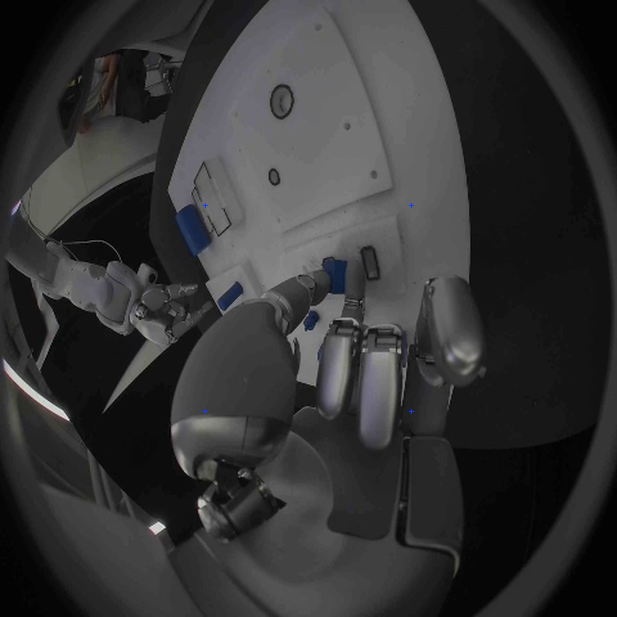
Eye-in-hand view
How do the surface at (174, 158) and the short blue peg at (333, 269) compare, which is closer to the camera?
short blue peg at (333, 269)
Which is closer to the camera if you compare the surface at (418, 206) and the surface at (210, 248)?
surface at (418, 206)
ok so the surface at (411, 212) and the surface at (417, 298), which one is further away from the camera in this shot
surface at (417, 298)
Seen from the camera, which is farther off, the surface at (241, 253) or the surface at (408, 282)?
surface at (241, 253)
